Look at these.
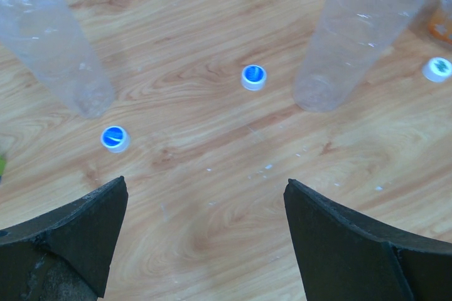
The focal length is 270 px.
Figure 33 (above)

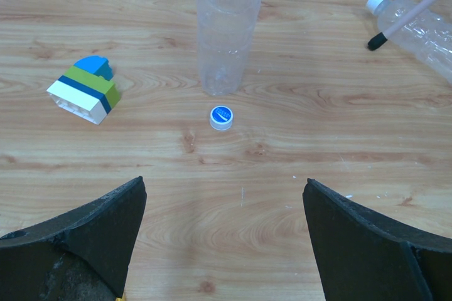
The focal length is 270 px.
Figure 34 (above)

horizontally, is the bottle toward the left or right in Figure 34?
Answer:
Right.
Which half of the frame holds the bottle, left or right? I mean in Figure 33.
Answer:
Left.
